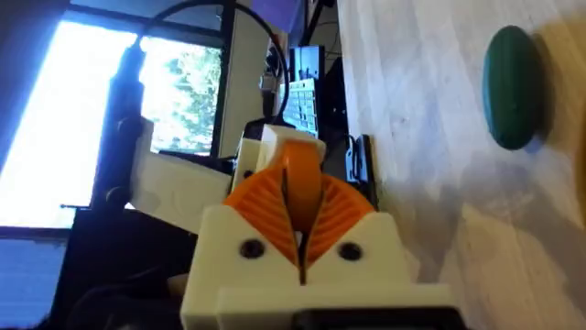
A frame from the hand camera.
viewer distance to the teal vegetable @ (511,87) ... 0.218 meters
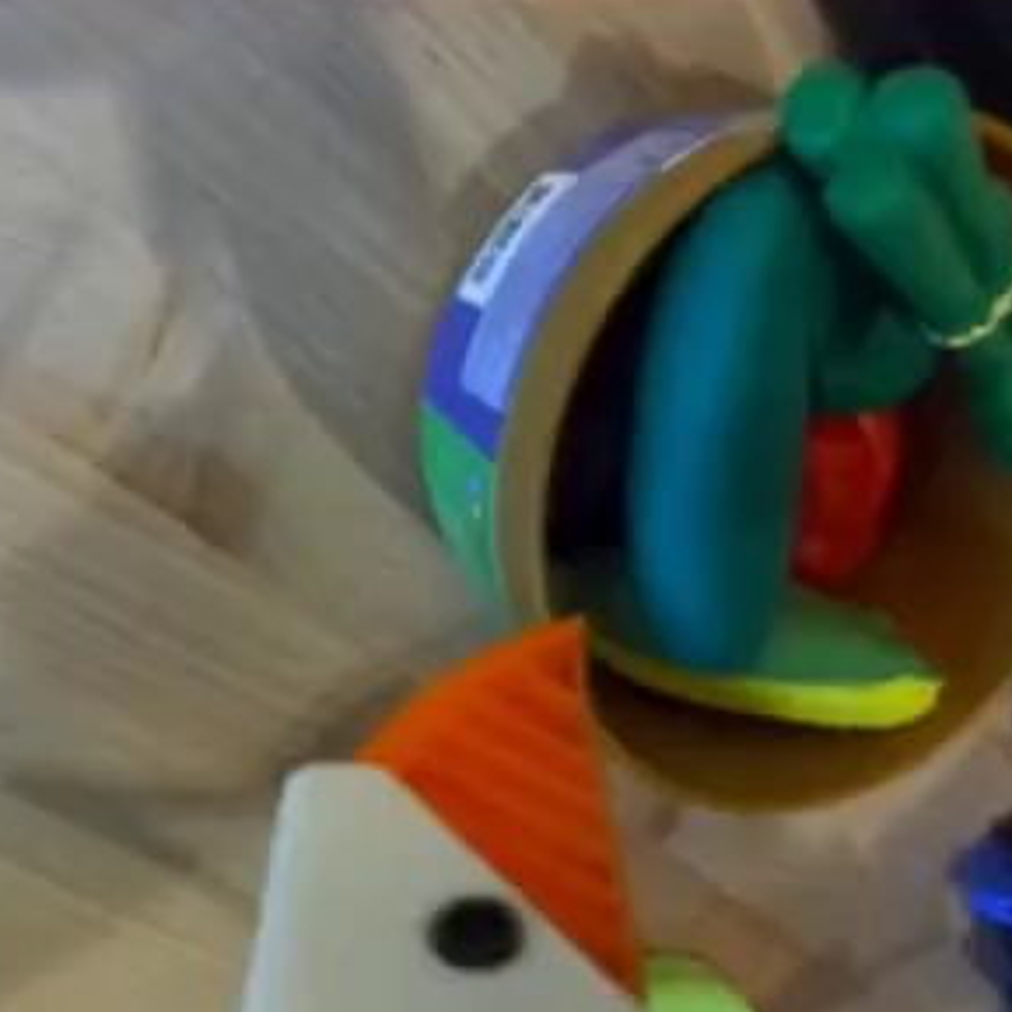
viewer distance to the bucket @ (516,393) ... 0.224 meters
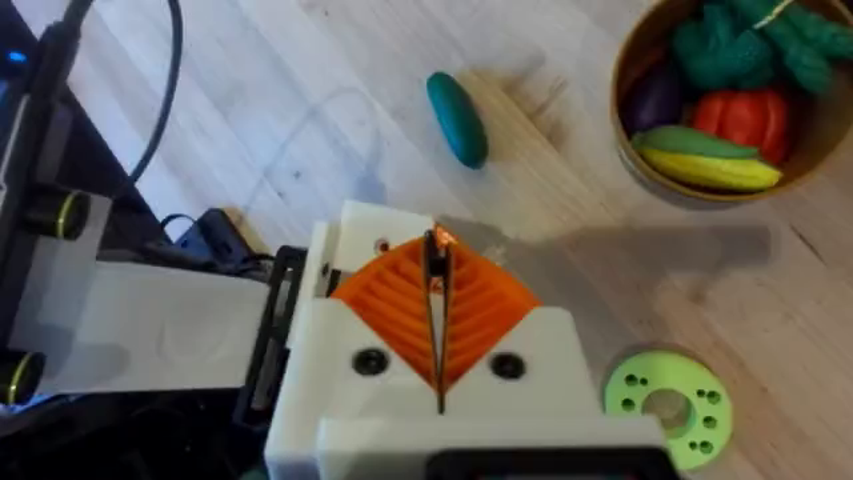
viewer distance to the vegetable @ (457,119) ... 0.402 meters
